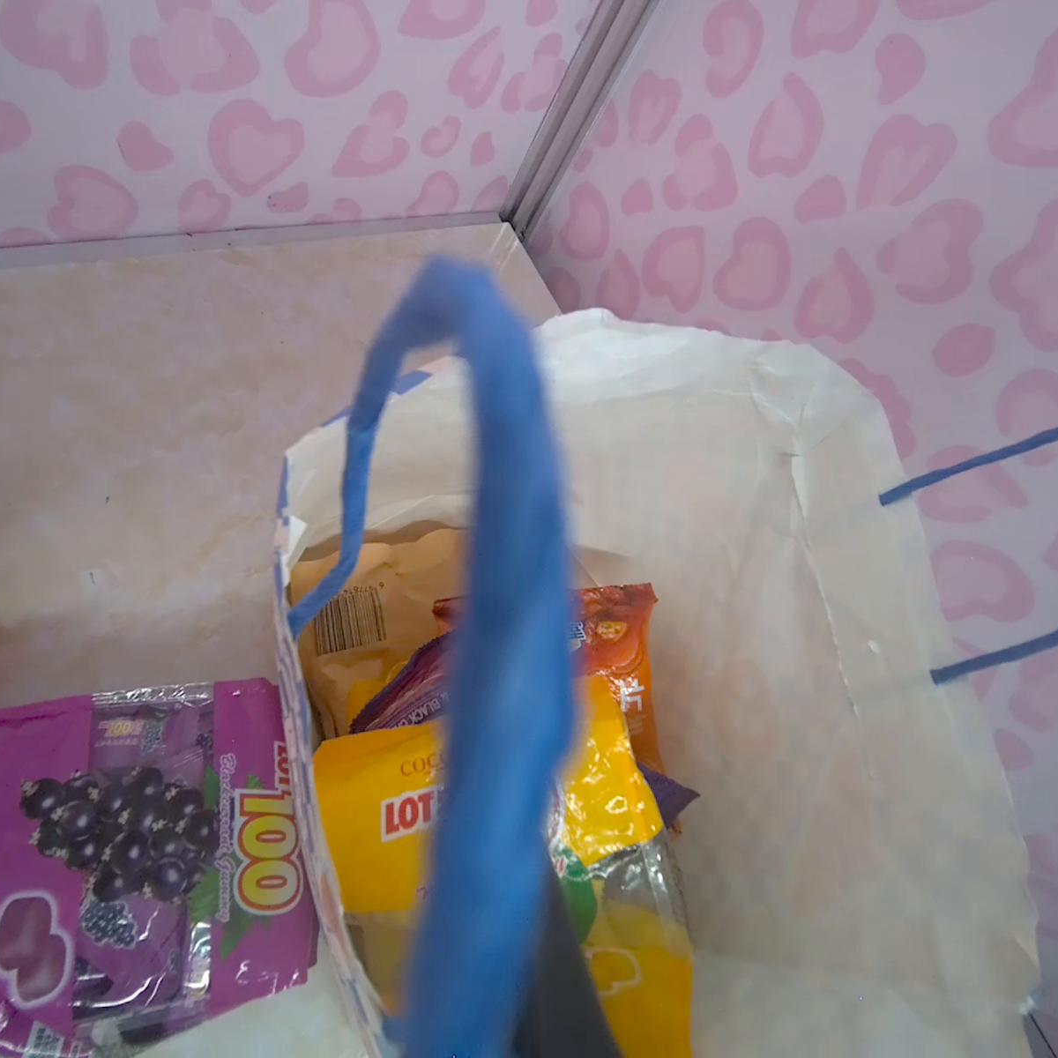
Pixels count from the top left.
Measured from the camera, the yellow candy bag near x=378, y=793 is 0.22 m away.
